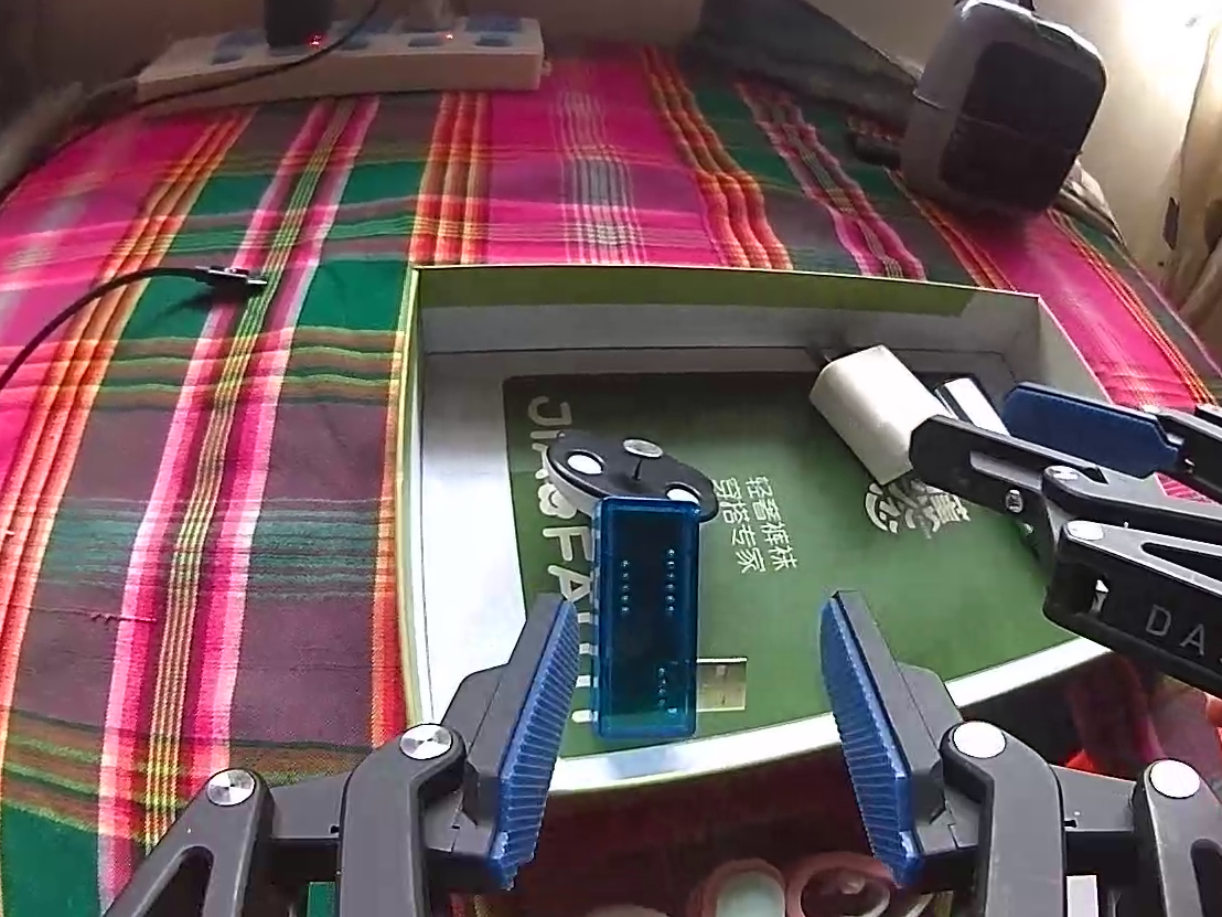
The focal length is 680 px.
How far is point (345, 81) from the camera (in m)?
0.312
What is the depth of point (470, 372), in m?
0.205
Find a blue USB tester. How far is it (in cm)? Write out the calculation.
Position in the image: (647, 619)
Opposite edges: (595, 618), (696, 618)
Apparent size = 696 - 595 = 101 px
True size ≈ 2.2 cm
Distance from the camera = focal length · true size / apparent size = 680 · 2.2 / 101 = 14.8 cm
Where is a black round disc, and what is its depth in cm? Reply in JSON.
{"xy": [625, 472], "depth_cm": 17.3}
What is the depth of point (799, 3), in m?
0.410
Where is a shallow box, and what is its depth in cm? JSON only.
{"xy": [432, 525], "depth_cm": 17.0}
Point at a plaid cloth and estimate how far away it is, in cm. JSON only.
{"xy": [146, 349], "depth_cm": 17.9}
